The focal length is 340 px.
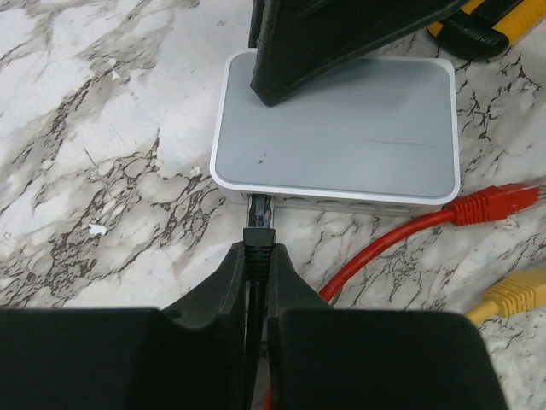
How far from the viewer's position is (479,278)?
0.481 ft

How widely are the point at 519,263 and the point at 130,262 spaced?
0.177 metres

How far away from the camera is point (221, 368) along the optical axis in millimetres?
58

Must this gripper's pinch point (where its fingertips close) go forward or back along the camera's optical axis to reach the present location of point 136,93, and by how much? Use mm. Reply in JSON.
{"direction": "forward", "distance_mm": 30}

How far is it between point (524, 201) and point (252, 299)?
0.123m

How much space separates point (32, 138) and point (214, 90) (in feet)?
0.329

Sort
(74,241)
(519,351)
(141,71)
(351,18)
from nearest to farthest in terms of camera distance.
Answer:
(351,18), (519,351), (74,241), (141,71)

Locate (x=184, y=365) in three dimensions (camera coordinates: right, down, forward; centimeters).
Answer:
(-1.3, 2.2, 4.6)

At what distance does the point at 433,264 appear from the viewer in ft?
0.489

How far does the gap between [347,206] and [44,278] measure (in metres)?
0.146

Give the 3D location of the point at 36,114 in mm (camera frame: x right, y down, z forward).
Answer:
(-130, -51, 180)

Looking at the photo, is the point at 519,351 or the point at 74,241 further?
the point at 74,241

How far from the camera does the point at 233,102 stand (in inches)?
5.69

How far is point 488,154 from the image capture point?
0.160 meters

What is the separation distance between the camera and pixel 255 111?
0.469 ft

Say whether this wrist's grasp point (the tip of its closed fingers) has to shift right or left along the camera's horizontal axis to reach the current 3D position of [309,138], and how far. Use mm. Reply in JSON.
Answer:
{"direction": "right", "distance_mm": 21}

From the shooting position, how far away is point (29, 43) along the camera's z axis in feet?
0.630

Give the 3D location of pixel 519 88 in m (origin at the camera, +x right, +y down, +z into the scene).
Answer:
(0.124, -0.061, 0.168)

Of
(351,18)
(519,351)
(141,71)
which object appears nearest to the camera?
(351,18)

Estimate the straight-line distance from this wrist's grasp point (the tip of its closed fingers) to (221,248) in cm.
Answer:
2.0

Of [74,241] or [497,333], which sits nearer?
[497,333]

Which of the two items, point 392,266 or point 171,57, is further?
point 171,57

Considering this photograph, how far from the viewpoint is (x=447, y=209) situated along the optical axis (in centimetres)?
14.9

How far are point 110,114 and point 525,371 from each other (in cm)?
22.8

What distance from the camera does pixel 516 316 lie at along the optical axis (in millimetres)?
142

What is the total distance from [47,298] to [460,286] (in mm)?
188

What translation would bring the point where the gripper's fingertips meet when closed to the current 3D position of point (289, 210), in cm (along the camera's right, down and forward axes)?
(1.3, -1.8, 1.0)
